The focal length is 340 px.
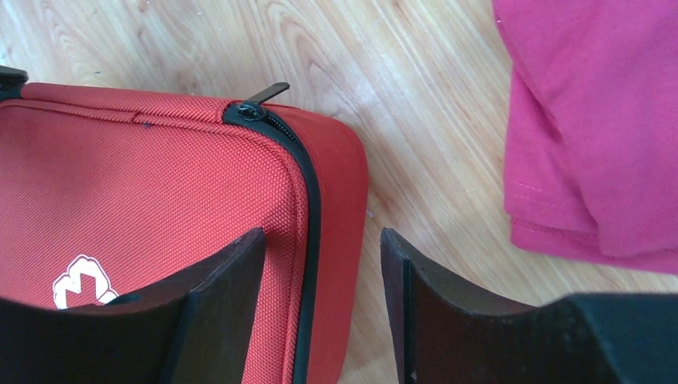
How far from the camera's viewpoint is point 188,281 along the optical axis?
0.087 metres

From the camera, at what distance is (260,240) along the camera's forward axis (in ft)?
0.446

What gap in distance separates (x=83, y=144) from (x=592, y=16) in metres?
0.264

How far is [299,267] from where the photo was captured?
147 millimetres

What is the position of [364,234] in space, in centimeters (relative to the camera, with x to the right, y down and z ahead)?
(2.0, 3.1, 24.1)

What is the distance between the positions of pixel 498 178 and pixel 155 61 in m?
0.292

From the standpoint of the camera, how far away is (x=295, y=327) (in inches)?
5.93

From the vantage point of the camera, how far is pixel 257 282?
0.441 feet

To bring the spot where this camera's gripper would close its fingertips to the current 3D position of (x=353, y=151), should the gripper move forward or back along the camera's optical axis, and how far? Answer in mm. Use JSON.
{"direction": "forward", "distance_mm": 62}

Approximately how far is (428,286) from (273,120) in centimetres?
10.3

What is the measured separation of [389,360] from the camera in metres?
0.246

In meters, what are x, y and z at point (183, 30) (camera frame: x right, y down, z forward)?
(-0.126, -0.132, 0.282)

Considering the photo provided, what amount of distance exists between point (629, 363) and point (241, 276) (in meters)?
0.099

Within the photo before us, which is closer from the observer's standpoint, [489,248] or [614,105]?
[614,105]

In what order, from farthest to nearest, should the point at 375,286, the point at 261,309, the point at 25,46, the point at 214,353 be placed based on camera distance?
the point at 25,46
the point at 375,286
the point at 261,309
the point at 214,353

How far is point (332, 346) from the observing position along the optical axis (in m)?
0.210

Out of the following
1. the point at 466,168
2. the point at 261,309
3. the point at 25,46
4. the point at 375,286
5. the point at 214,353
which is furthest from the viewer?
the point at 25,46

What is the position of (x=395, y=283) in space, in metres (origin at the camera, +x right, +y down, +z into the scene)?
(0.020, 0.031, 0.113)

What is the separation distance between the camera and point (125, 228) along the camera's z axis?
17.6 cm

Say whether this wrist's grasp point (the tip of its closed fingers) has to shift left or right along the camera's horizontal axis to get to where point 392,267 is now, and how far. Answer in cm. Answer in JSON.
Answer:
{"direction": "right", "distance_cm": 2.5}

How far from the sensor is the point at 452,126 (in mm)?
210

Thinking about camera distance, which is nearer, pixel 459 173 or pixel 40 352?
pixel 40 352

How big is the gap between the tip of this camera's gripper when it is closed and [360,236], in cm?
8.7

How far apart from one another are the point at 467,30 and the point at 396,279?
16.2cm

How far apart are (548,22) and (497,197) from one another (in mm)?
95

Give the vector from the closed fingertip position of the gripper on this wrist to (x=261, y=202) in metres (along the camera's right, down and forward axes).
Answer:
(-0.026, -0.014, 0.000)
